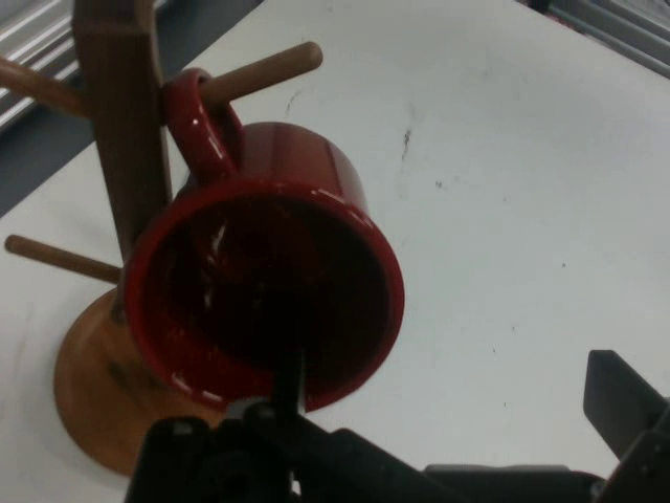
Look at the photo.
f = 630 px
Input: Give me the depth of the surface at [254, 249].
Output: 289 millimetres
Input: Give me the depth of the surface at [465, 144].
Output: 632 millimetres
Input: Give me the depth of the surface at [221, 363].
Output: 269 millimetres
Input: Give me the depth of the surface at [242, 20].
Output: 683 millimetres
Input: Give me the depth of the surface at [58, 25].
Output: 600 millimetres
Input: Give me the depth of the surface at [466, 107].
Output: 661 millimetres
